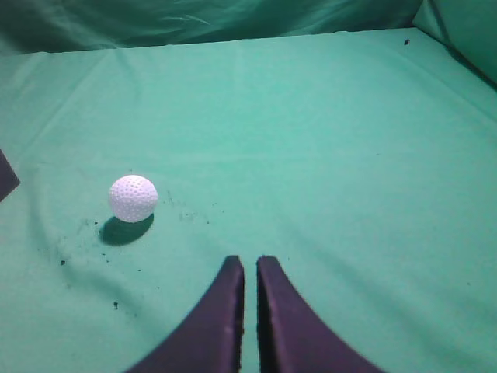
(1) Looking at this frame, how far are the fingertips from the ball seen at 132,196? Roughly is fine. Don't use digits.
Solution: Twenty-one centimetres
